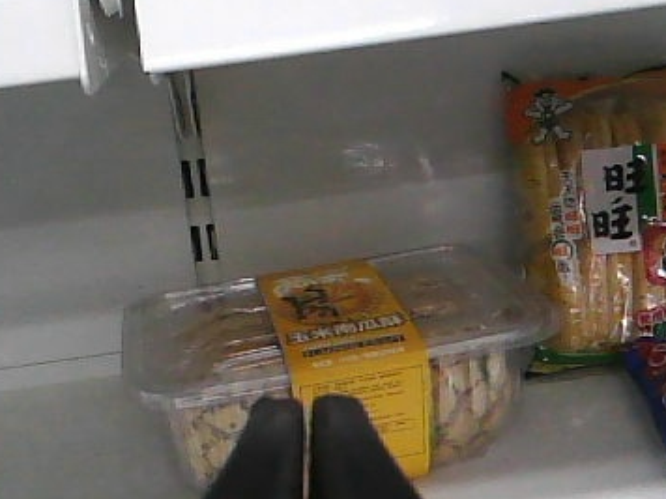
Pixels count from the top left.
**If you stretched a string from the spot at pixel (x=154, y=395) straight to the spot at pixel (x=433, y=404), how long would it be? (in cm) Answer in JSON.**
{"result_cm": 14.7}

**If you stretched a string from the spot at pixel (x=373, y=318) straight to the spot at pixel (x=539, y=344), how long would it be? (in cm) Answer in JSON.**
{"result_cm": 16.4}

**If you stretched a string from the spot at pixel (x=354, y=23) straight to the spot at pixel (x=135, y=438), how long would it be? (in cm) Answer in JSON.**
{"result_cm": 41.6}

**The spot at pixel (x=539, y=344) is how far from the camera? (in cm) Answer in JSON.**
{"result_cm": 62.6}

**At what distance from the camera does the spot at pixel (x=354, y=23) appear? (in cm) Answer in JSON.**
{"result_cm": 26.2}

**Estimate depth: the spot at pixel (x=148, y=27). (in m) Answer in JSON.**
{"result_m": 0.256}

